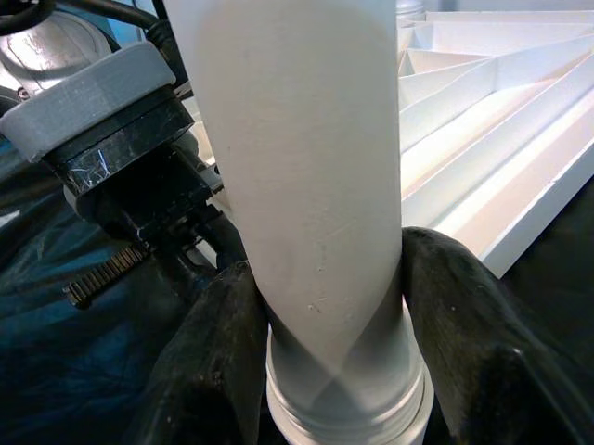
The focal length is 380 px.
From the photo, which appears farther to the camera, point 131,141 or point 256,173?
point 131,141

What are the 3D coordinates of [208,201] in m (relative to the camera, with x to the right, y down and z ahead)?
(-0.036, -0.007, 0.152)

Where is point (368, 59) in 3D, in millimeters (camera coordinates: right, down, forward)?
(12, -26, 62)

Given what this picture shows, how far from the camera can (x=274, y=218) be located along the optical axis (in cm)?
7.0

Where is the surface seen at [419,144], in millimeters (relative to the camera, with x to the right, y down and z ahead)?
(98, -60, 304)

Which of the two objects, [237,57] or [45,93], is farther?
[45,93]

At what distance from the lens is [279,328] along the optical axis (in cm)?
8.4

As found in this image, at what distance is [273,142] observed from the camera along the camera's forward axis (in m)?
0.065

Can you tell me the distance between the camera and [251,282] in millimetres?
81

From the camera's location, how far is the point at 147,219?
134 millimetres

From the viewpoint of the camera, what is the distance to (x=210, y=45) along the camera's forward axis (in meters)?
0.060

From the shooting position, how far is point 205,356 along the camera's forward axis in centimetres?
6.1

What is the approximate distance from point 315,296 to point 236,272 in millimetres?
19

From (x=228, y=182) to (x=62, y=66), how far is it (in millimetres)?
129

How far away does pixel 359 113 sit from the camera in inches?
2.53

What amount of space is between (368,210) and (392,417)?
5.3 centimetres

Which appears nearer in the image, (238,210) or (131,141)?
(238,210)

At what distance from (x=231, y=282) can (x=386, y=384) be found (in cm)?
4.3

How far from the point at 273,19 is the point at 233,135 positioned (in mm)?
20

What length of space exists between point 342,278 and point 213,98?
0.041 meters

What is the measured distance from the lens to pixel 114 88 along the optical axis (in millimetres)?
103
